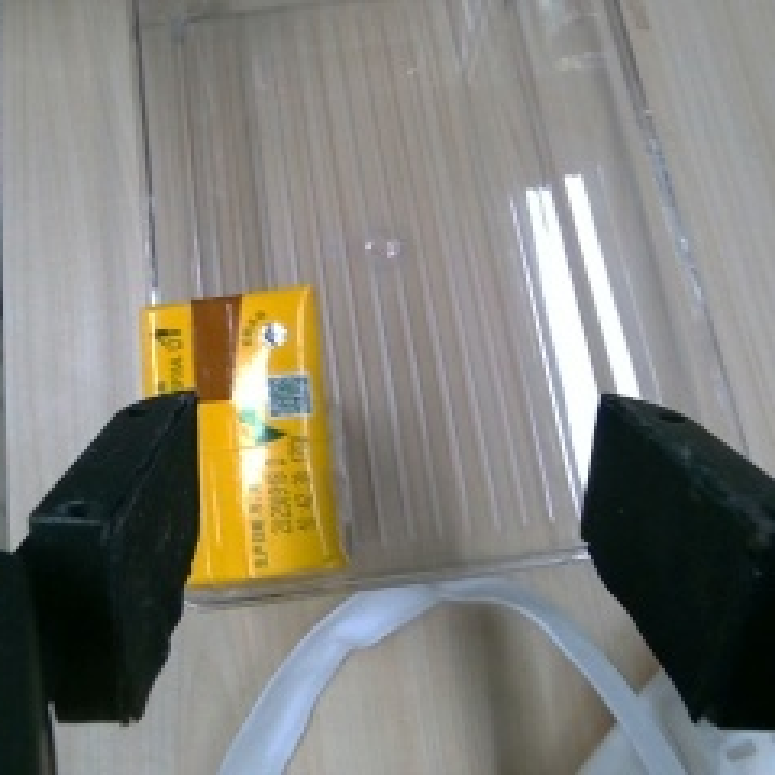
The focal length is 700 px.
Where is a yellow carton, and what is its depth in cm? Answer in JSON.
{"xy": [234, 347], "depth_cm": 15.5}
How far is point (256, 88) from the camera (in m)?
0.305
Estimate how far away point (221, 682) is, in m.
0.242
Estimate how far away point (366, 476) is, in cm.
26.1
